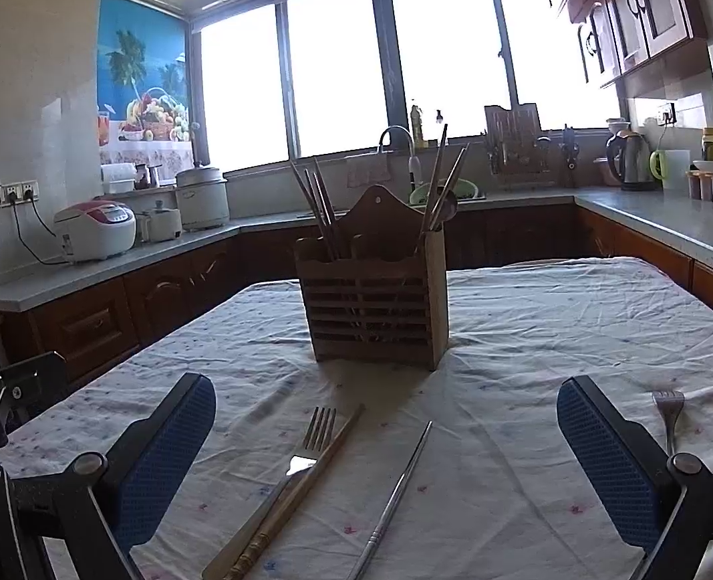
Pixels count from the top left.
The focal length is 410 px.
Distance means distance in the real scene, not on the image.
est. distance pixel (579, 371) to pixel (199, 411): 0.350 m
pixel (556, 292) z distance from camera: 0.556 m
less depth (pixel (199, 411) vs pixel (579, 371)): pixel (199, 411)
camera-to-pixel (248, 238) distance: 1.805 m
pixel (553, 218) depth from viewpoint: 1.405 m
true distance pixel (553, 218) to pixel (248, 238): 1.292 m
distance camera to pixel (486, 520): 0.207 m
pixel (379, 193) camera range: 0.452 m
